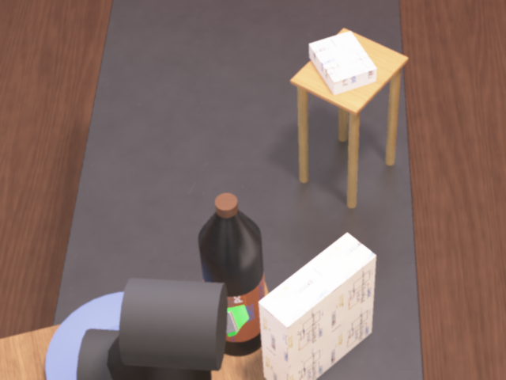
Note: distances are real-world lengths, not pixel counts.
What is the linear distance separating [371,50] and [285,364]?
0.52 m

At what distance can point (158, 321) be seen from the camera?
41.56 inches

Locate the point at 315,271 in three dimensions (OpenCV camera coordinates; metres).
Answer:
(0.087, 0.113, 1.587)

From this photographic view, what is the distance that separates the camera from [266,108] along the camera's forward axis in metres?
2.07

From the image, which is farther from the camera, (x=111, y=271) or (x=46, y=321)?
(x=46, y=321)

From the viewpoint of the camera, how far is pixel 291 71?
6.987 ft

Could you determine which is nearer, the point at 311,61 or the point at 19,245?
the point at 311,61

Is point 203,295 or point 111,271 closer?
point 203,295

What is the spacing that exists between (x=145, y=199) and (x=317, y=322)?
476 millimetres

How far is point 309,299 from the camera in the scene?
5.110 feet

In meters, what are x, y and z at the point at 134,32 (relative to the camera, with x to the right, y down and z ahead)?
(-0.230, -0.303, 2.220)

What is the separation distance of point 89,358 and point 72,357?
0.57 meters

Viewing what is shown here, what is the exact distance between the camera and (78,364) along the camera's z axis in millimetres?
1181

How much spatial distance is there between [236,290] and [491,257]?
60.65 inches

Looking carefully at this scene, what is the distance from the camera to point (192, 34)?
7.248ft

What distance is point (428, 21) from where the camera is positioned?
11.843ft

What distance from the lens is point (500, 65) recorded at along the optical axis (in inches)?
136.53
